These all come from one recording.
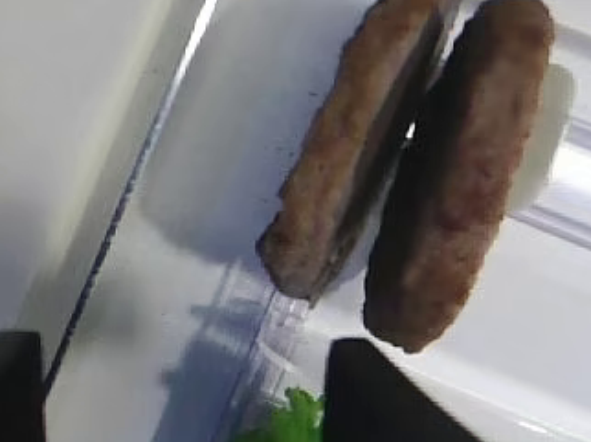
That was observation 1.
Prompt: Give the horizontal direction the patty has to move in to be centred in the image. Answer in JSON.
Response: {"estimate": "left"}

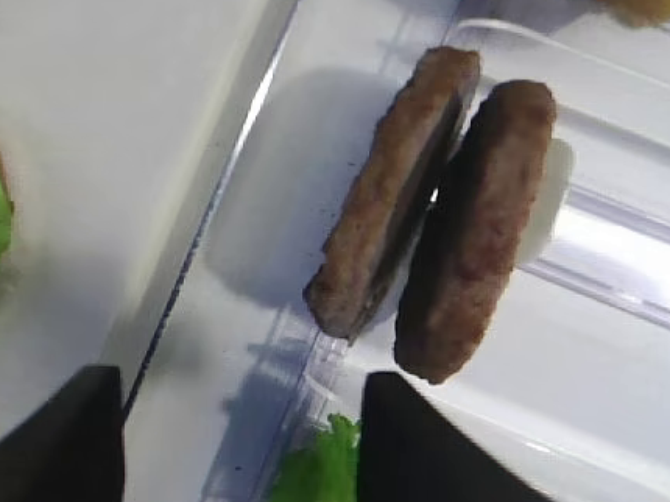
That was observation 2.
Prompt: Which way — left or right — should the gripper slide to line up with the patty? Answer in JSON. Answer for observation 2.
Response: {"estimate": "right"}

